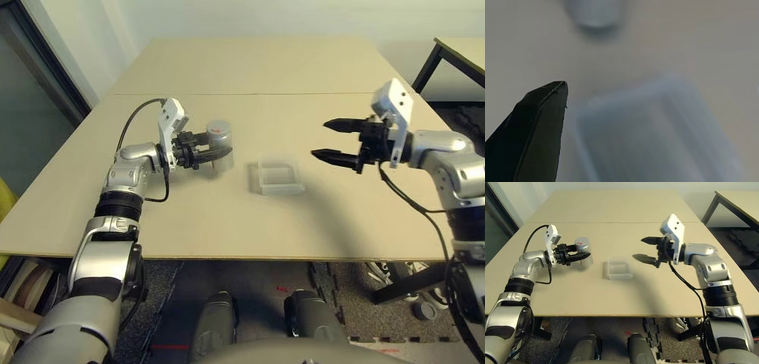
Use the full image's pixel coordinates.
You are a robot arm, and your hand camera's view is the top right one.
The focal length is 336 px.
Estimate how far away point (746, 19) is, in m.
0.42
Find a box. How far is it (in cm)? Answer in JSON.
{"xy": [655, 146], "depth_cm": 28.8}
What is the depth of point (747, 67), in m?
0.36
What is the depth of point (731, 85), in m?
0.34
